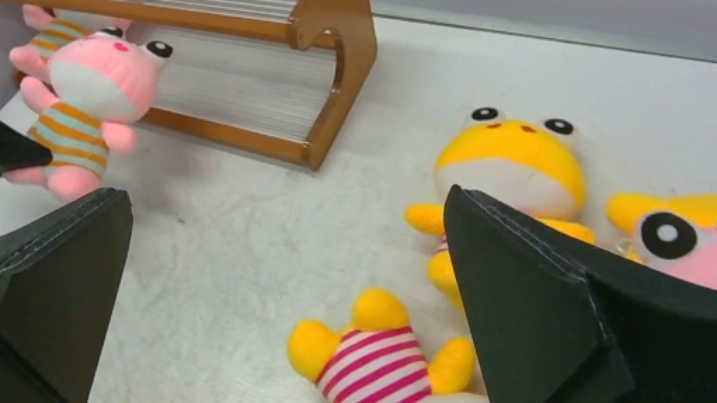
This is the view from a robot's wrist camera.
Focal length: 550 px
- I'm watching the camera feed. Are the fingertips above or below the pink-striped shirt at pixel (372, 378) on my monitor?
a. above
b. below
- a.
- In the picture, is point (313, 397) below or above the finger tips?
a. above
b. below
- b.
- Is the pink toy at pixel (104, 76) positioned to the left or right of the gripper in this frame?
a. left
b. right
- a.
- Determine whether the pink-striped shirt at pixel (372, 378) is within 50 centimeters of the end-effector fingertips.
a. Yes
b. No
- a.
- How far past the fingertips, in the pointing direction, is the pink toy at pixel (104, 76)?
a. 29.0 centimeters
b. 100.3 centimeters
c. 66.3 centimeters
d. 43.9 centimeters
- a.
